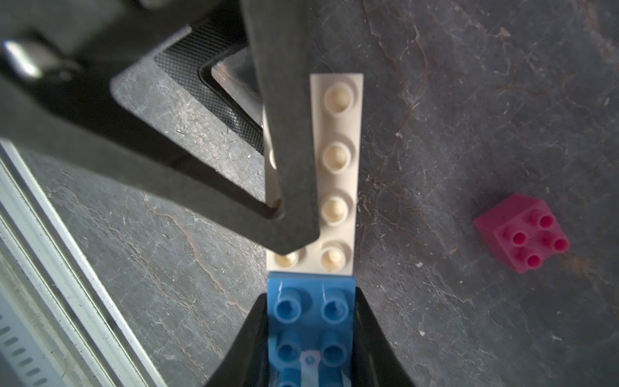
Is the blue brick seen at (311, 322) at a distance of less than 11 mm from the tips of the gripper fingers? Nope.
